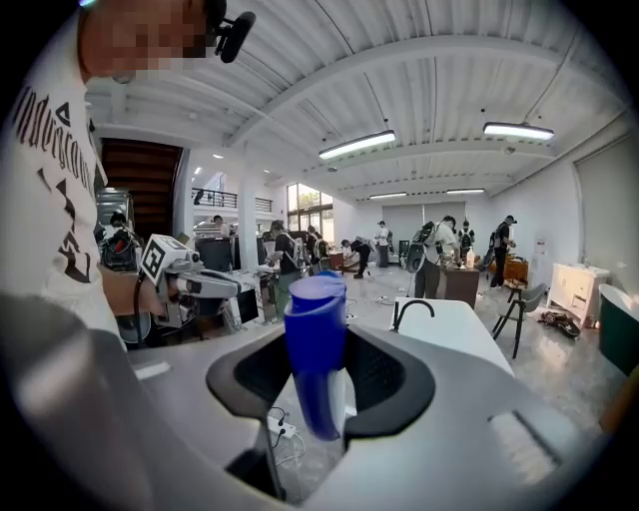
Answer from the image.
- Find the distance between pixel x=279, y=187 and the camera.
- 528.9 cm
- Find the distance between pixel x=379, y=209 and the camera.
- 498.1 cm
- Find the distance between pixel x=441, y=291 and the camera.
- 188.9 cm
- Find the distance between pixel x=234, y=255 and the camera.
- 257.4 cm
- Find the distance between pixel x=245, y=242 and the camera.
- 231.2 cm
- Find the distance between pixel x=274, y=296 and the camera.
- 242.6 cm
